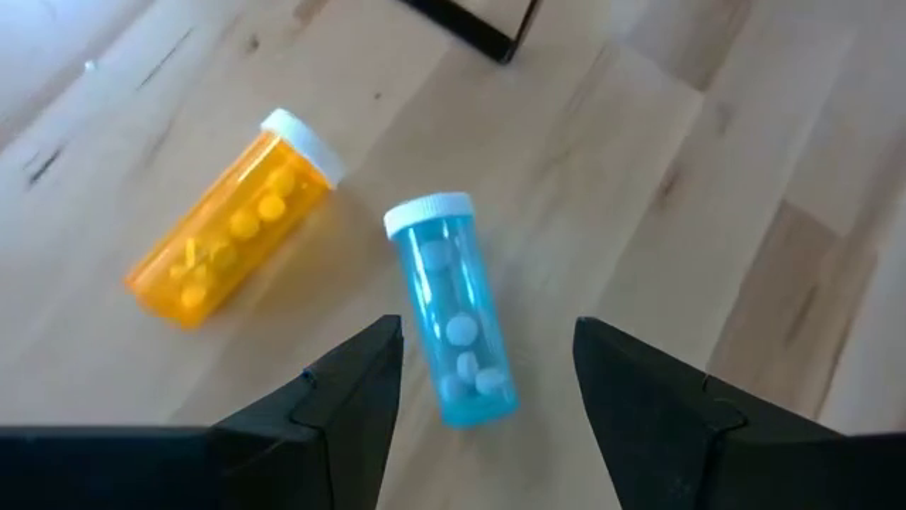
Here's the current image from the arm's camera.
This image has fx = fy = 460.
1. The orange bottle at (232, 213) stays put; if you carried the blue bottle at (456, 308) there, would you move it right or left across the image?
left
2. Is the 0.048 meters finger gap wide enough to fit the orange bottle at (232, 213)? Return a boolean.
true
